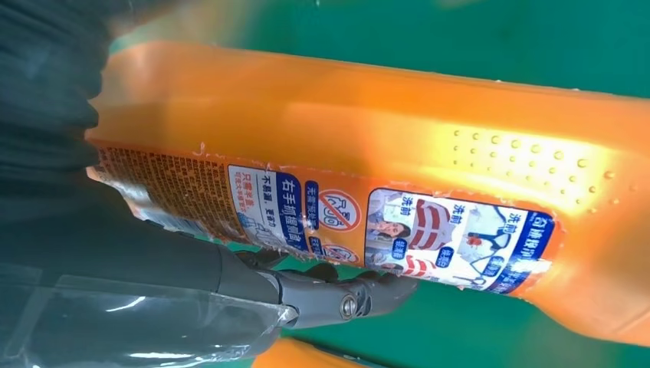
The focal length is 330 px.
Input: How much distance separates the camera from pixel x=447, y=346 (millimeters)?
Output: around 217 mm
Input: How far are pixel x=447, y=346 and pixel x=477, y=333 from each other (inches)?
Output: around 0.9 in
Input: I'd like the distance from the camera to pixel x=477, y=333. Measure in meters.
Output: around 0.209 m
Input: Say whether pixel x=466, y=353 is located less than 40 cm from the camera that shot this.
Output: yes
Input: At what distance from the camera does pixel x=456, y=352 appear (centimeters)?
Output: around 21.6 cm
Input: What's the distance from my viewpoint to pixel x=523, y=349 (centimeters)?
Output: around 20.1 cm
